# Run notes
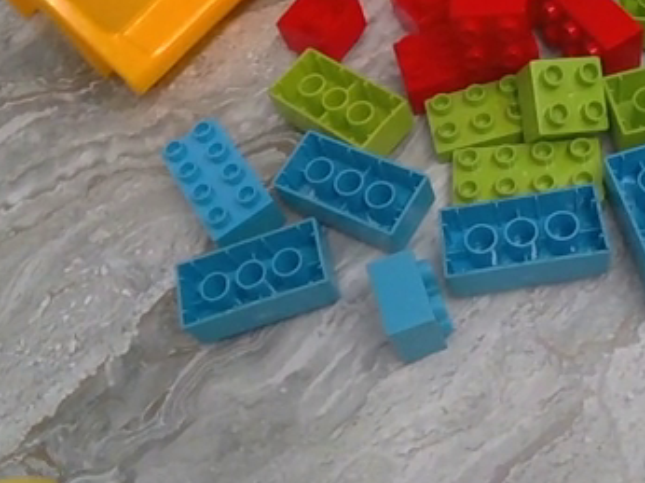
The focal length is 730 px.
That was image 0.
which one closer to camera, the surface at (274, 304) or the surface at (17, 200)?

the surface at (274, 304)

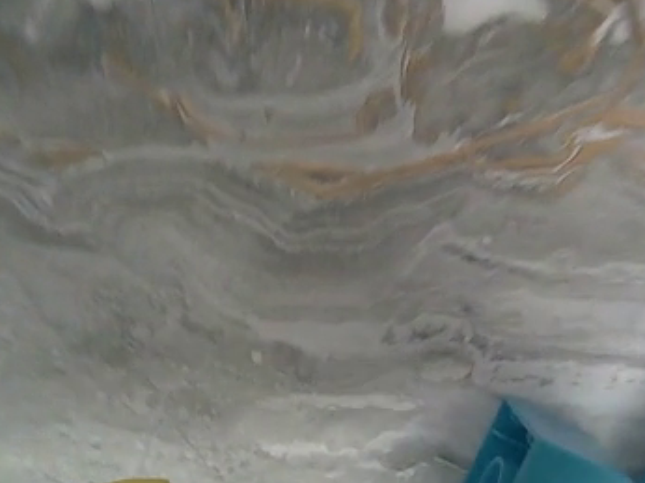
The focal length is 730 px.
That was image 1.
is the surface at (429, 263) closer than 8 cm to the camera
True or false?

false

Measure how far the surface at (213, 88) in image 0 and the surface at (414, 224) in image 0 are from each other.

15.1 cm

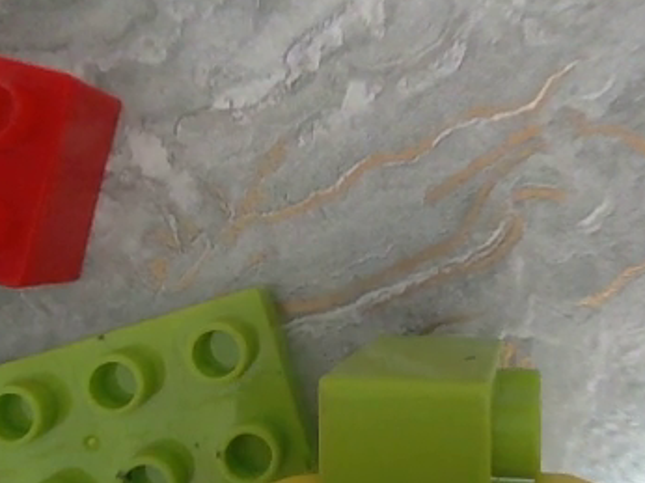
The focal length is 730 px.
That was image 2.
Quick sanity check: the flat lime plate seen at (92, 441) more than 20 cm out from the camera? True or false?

false

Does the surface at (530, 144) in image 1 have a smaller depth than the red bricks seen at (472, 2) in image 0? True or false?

true

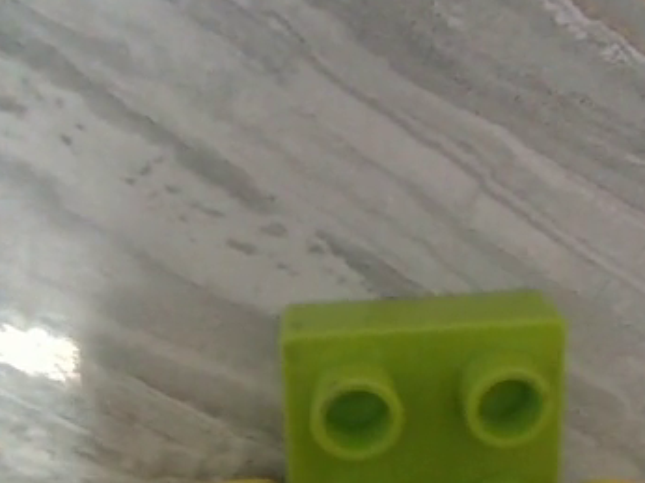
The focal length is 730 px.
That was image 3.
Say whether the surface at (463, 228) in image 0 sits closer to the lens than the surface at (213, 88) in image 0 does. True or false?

true

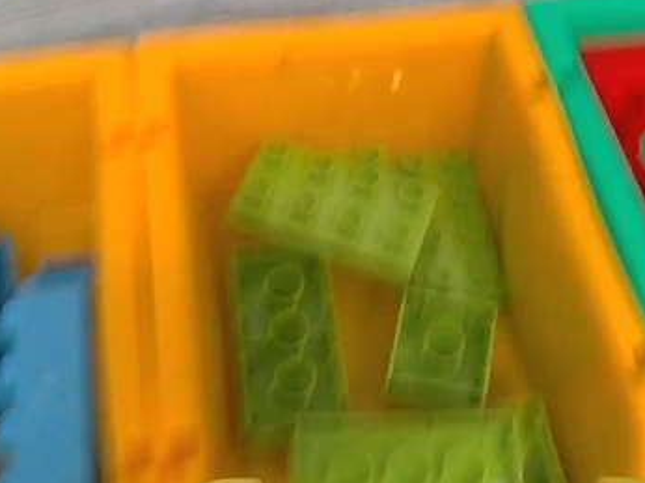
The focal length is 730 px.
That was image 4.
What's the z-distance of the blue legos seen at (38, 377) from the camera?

19.8 cm

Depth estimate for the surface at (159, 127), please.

20.7 cm

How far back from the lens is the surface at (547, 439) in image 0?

26.1 cm

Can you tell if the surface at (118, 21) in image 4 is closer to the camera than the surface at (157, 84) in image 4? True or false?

false

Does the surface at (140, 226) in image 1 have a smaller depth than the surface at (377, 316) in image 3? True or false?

false

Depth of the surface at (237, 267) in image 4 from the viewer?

24.8 cm

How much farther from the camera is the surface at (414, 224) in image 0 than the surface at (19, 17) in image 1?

15.3 cm

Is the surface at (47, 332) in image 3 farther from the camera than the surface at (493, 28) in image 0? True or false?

false

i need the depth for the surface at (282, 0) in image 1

15.2 cm

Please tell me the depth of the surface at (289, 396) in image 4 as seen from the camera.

22.8 cm

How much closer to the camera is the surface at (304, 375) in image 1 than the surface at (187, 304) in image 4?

2.9 cm

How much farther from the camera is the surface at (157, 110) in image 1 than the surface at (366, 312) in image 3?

7.2 cm

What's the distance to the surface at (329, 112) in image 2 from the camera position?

12.3 cm

